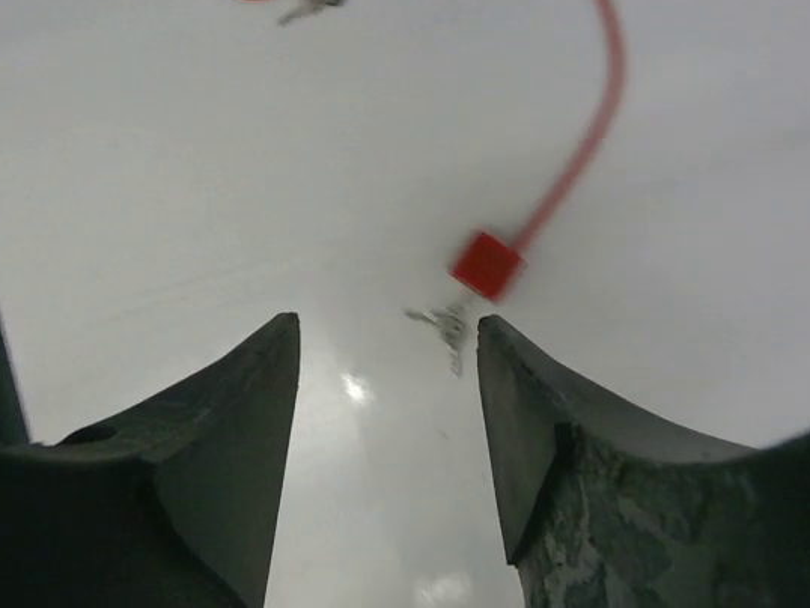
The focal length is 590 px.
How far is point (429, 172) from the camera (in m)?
0.363
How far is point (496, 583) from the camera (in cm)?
34.1
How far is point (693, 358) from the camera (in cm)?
35.1
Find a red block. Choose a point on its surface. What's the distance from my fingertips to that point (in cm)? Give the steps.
Where the fingertips would meet: pixel (388, 327), depth ≈ 14.9 cm
Red block: pixel (487, 265), depth ≈ 34.0 cm
Ahead = object depth - fingertip depth = 34.0 - 14.9 = 19.1 cm
Right of the fingertips ≈ 5.6 cm
Down from the fingertips ≈ -1.2 cm
Straight-line distance = sqrt(ahead^2 + right^2 + down^2) = sqrt(19.1^2 + 5.6^2 + (-1.2)^2) = 19.9 cm
